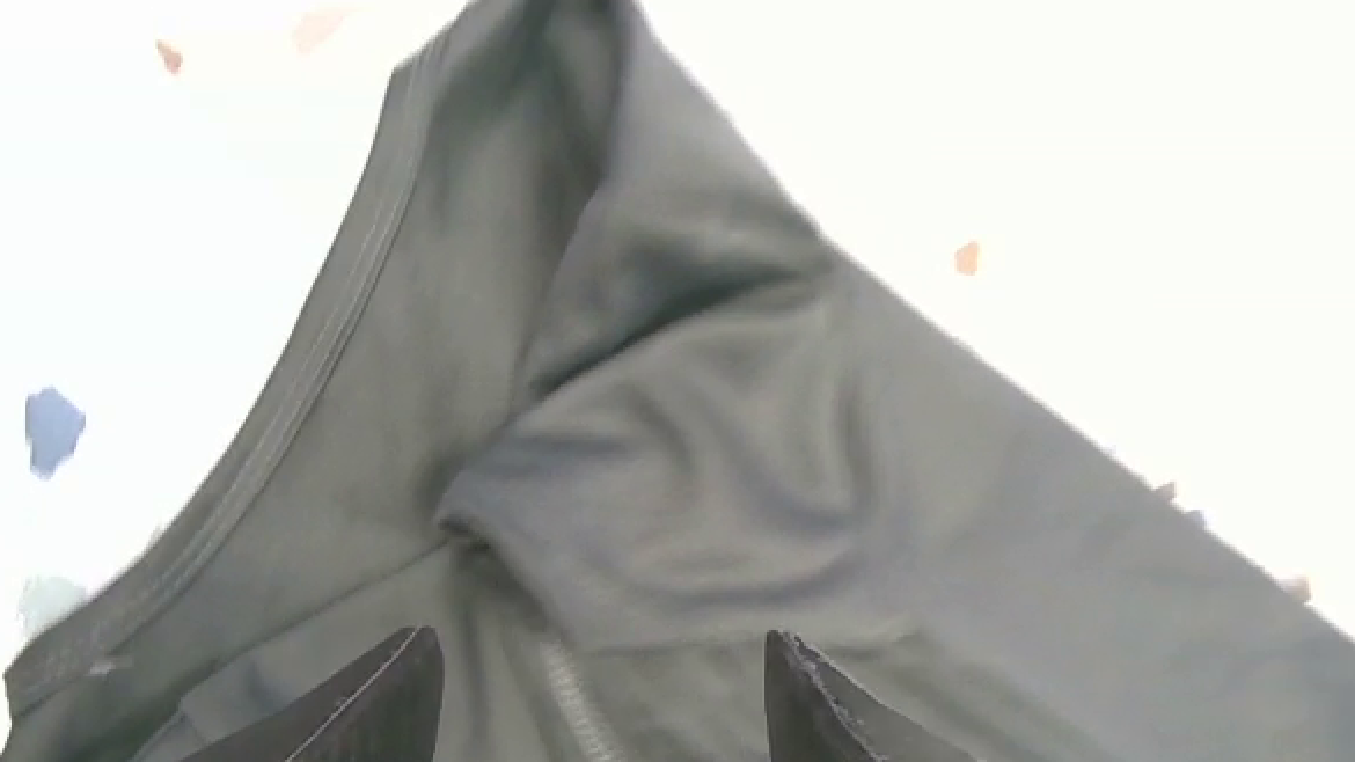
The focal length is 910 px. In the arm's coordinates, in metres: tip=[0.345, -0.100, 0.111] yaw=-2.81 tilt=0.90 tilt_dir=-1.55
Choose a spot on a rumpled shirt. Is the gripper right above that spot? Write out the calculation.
Rumpled shirt: pixel (774, 448)
Where the gripper would land: (476, 590)
Error right in the picture ≈ 0.090 m
Error up in the picture ≈ 0.041 m
Picture right, in the arm's axes = (cos(yaw), sin(yaw)) = (cos(-2.81), sin(-2.81)) = (-0.946, -0.326)
Picture up, in the arm's axes = (-sin(yaw), cos(yaw)) = (0.326, -0.946)
Move = error right × picture right + error up × picture up = 0.090 × (-0.946, -0.326) + 0.041 × (0.326, -0.946) = (-0.072, -0.068) m
Goal = tip + move = (0.345, -0.100) + (-0.072, -0.068) = (0.273, -0.168) m
Length of the move = √((-0.072)² + (-0.068)²) = 0.099 m
Lined up (within 0.02 m)? 0.099 ≥ 0.02, so no
